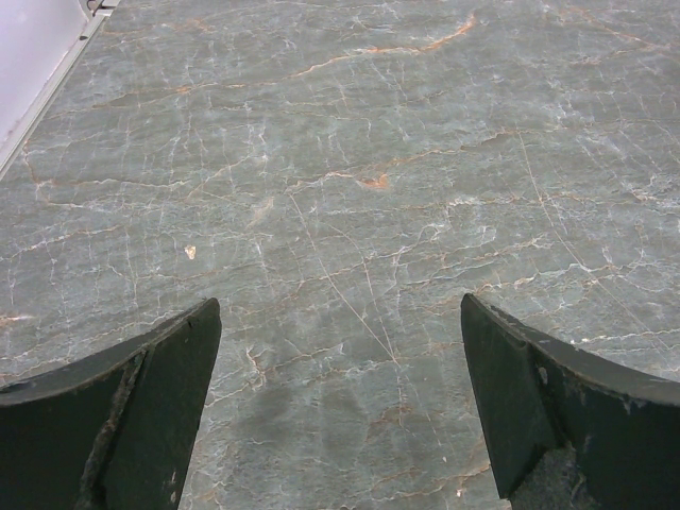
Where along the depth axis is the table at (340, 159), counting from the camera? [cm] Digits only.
28.9
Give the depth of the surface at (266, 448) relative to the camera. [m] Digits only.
0.194
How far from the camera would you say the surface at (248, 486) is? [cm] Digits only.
18.6
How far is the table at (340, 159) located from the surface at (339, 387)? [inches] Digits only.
6.1
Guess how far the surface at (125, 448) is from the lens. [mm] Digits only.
85
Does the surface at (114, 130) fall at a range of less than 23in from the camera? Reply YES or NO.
YES.
